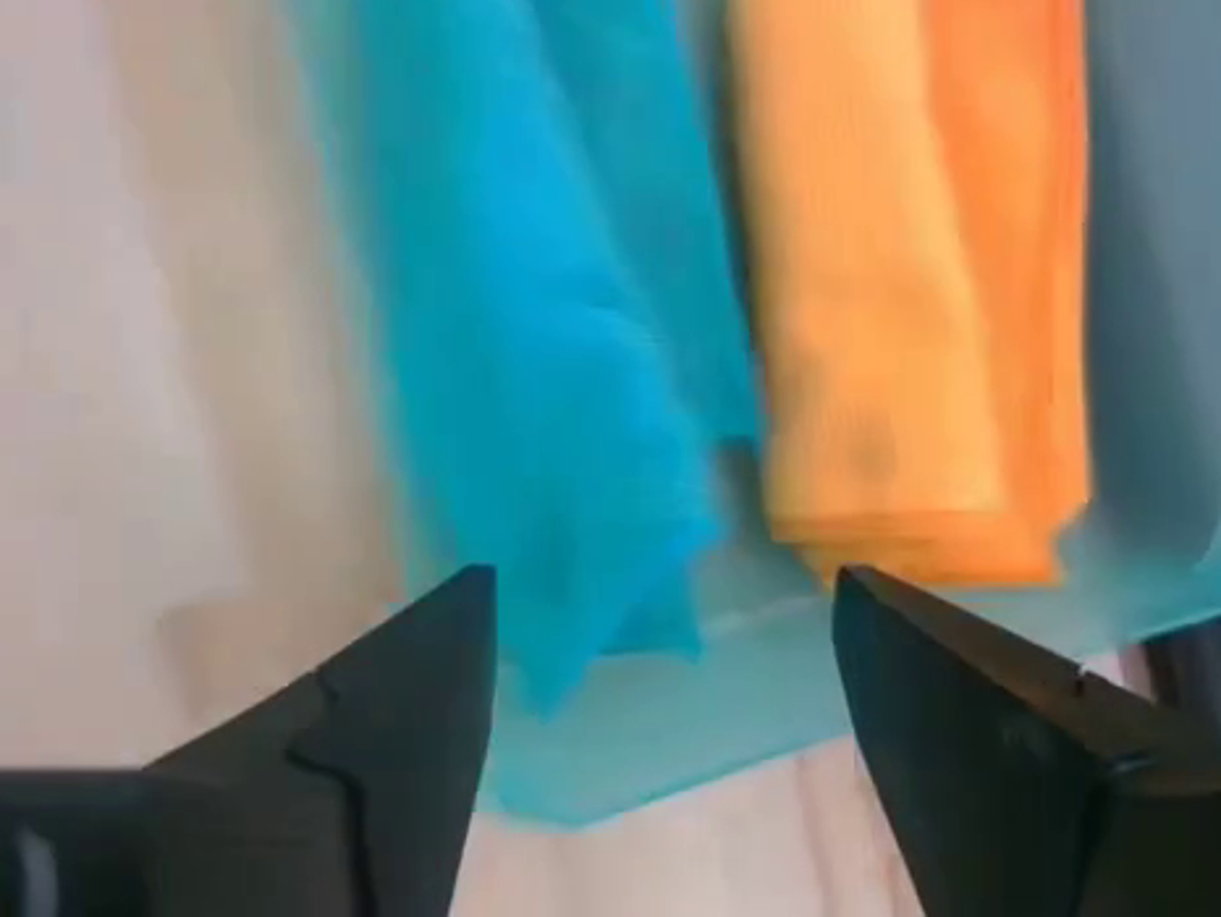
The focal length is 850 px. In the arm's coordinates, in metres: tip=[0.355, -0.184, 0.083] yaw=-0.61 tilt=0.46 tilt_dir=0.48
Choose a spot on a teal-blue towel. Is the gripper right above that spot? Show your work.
Teal-blue towel: at (530, 315)
Spot straight below the gripper: (580, 560)
Gap right in the picture ≈ -0.010 m
Gap up in the picture ≈ 0.044 m
Picture right, in the arm's axes = (cos(yaw), sin(yaw)) = (cos(-0.61), sin(-0.61)) = (0.820, -0.573)
Picture up, in the arm's axes = (-sin(yaw), cos(yaw)) = (0.573, 0.820)
Move = gap right × picture right + gap up × picture up = -0.010 × (0.820, -0.573) + 0.044 × (0.573, 0.820) = (0.017, 0.042) m
New position = tip + move = (0.355, -0.184) + (0.017, 0.042) = (0.372, -0.142) m
Distance to move = √(0.017² + 0.042²) = 0.045 m
Lined up (within 0.02 m)? 0.045 ≥ 0.02, so no
